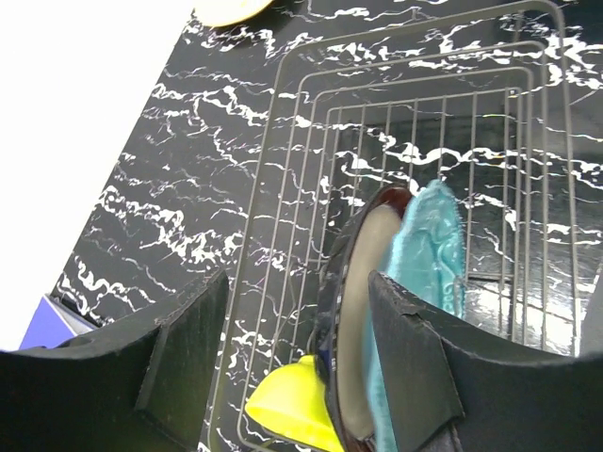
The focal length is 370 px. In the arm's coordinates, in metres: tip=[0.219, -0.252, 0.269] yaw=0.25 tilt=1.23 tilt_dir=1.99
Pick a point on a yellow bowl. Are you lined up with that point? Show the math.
Yellow bowl: at (287, 405)
Where the gripper would land if lowered straight down: (343, 296)
Gap right in the picture ≈ -0.076 m
Gap up in the picture ≈ -0.067 m
Picture right, in the arm's axes = (cos(yaw), sin(yaw)) = (cos(0.25), sin(0.25)) = (0.969, 0.247)
Picture up, in the arm's axes = (-sin(yaw), cos(yaw)) = (-0.247, 0.969)
Move = gap right * picture right + gap up * picture up = -0.076 * (0.969, 0.247) + (-0.067) * (-0.247, 0.969) = (-0.057, -0.084) m
New position = tip + move = (0.219, -0.252) + (-0.057, -0.084) = (0.162, -0.336) m
Distance to move = sqrt((-0.057)^2 + (-0.084)^2) = 0.102 m
Lined up (within 0.02 m)? 0.102 >= 0.02, so no
